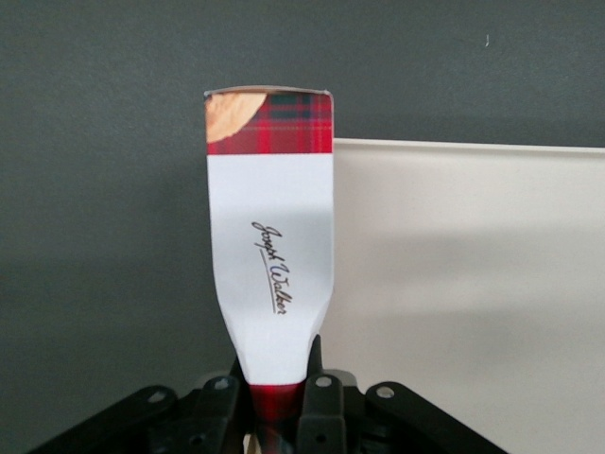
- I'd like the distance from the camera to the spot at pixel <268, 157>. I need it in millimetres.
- 112 millimetres from the camera.
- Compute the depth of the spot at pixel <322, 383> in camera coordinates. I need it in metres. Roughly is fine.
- Somewhere near 0.12 metres.
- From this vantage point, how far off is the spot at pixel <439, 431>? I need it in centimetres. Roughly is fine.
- It's 9 centimetres away.
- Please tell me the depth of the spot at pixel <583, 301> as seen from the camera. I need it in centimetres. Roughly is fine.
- Roughly 26 centimetres from the viewpoint.
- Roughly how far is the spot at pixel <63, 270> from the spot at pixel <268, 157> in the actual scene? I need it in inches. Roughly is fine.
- Around 8 inches, point to point.
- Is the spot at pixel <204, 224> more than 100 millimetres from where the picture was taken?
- yes
